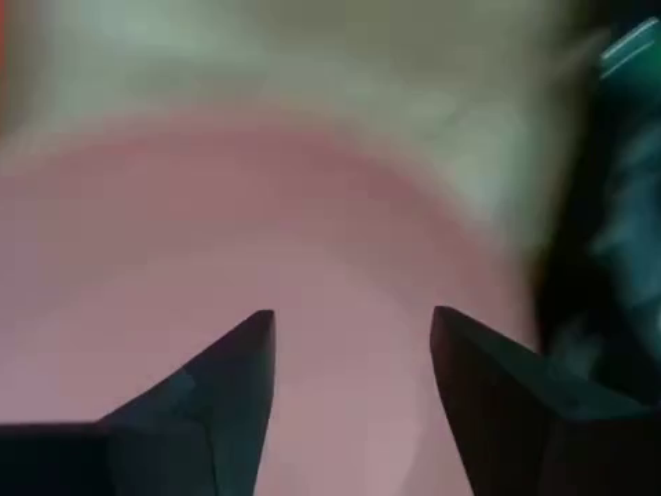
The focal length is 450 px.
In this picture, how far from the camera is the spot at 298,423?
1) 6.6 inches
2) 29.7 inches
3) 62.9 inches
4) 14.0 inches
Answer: 1) 6.6 inches
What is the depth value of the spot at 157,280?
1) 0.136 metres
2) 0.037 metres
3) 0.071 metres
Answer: 1) 0.136 metres
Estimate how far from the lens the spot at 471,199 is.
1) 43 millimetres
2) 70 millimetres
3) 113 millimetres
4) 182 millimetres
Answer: 4) 182 millimetres
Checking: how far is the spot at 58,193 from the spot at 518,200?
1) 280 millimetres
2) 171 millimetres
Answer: 2) 171 millimetres
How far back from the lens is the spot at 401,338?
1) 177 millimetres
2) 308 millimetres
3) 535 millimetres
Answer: 1) 177 millimetres
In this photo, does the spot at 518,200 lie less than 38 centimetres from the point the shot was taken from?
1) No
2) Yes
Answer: 2) Yes
